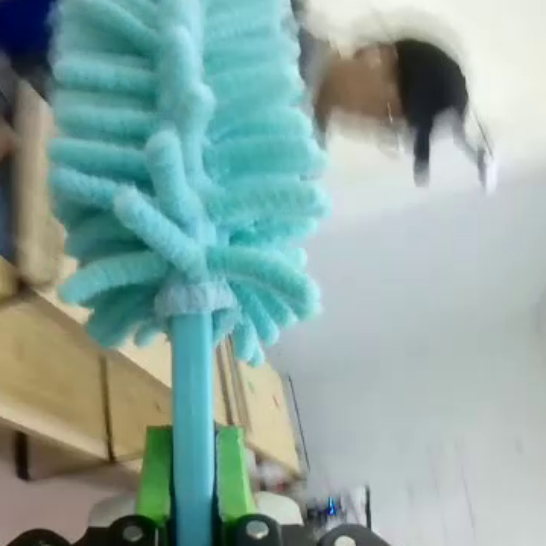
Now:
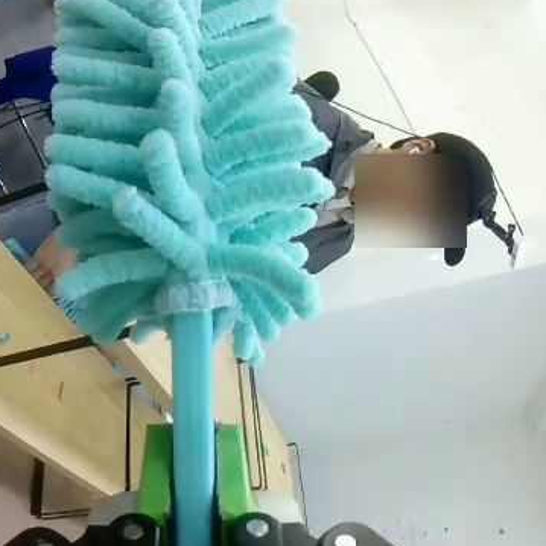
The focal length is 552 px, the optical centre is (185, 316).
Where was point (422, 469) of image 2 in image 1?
[432, 382]
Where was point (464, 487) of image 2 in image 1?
[476, 398]
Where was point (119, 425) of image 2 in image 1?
[94, 376]
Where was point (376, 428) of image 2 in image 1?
[382, 344]
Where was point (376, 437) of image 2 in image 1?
[383, 353]
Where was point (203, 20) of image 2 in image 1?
moved
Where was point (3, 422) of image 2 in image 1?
out of view
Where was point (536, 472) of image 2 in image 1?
out of view
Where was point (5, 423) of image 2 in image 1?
out of view
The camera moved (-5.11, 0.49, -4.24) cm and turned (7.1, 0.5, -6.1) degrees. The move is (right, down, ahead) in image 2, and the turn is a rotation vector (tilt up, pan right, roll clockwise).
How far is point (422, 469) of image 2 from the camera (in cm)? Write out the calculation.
In image 1: (432, 382)
Lens distortion: too large to triangulate
Estimated depth ~ 333.6 cm
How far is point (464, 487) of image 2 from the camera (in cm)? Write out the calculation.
In image 1: (476, 398)
Lens distortion: too large to triangulate
Estimated depth ~ 315.2 cm
